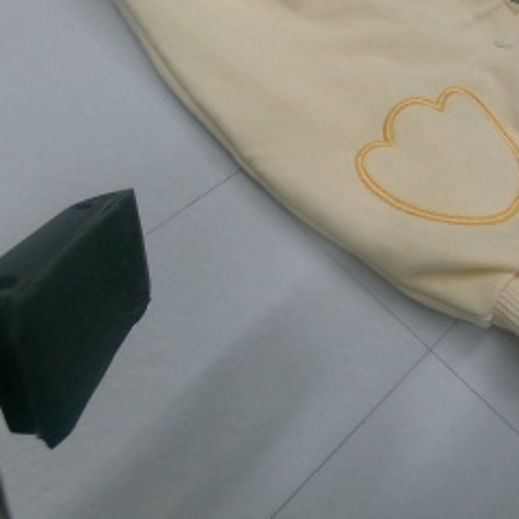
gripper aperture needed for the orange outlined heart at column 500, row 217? I'd say 5.9 cm.
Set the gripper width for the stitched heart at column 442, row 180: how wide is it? Somewhere near 5.7 cm.
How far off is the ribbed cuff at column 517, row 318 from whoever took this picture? Roughly 13.9 cm from the viewpoint.
